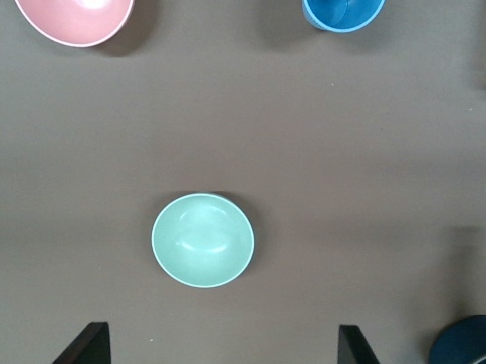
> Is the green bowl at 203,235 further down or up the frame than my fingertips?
up
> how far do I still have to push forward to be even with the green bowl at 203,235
approx. 394 millimeters
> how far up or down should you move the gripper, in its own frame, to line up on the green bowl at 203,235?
48 millimeters down
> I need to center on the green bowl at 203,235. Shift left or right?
left
